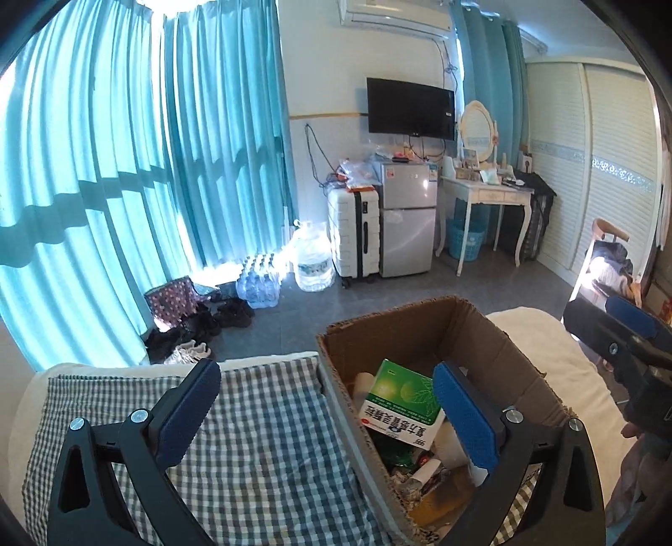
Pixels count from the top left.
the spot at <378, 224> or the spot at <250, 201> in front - the spot at <378, 224>
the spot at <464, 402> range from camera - 0.07 metres
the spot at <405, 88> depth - 1.39 metres
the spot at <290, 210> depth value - 1.90 metres
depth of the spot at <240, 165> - 1.71 metres
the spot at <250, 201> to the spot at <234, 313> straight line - 0.90 metres
